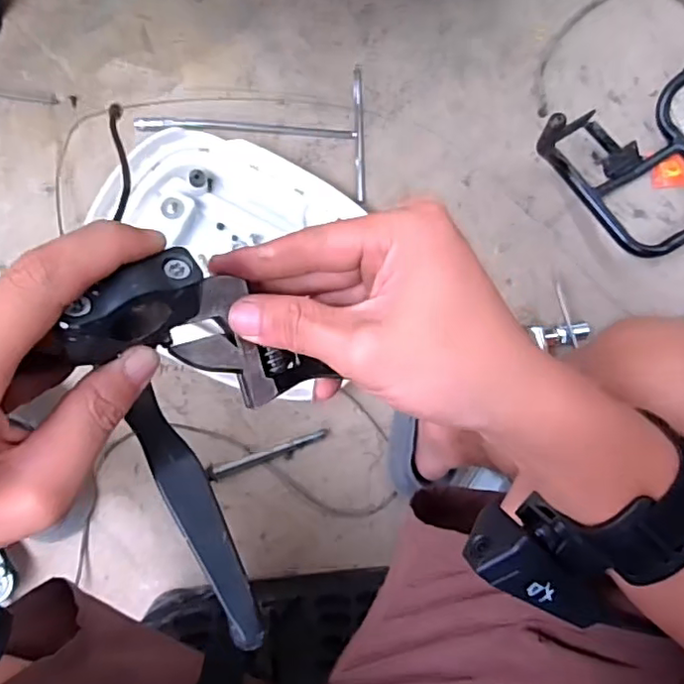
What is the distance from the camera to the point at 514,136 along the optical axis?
0.799 meters

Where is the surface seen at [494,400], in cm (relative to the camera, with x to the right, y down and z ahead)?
(5.5, 2.1, 21.6)

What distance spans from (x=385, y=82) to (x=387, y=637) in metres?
0.657

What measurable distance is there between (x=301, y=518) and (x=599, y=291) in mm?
472

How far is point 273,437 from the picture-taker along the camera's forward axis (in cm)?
71.5

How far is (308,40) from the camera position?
2.567 feet

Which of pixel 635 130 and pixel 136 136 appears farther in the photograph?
pixel 635 130

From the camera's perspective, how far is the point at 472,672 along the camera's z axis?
0.340m

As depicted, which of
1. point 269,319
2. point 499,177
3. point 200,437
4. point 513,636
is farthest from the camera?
point 499,177

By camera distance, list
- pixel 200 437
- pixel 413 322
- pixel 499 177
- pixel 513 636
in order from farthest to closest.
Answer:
pixel 499 177 → pixel 200 437 → pixel 513 636 → pixel 413 322

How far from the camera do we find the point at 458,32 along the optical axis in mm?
803

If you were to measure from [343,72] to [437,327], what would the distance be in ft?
2.183

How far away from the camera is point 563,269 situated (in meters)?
0.773

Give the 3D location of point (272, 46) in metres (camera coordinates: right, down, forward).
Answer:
(-0.090, -0.382, 0.778)

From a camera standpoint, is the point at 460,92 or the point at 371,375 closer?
the point at 371,375

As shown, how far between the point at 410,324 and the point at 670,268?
28.58 inches

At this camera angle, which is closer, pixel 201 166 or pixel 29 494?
pixel 29 494

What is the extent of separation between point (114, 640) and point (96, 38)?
68.8 cm

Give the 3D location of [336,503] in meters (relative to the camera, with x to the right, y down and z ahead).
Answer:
(-0.007, 0.193, 0.717)

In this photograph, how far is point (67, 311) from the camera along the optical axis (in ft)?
0.626

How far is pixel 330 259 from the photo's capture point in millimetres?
231

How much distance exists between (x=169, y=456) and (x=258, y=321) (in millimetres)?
63

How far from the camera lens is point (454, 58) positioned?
797mm
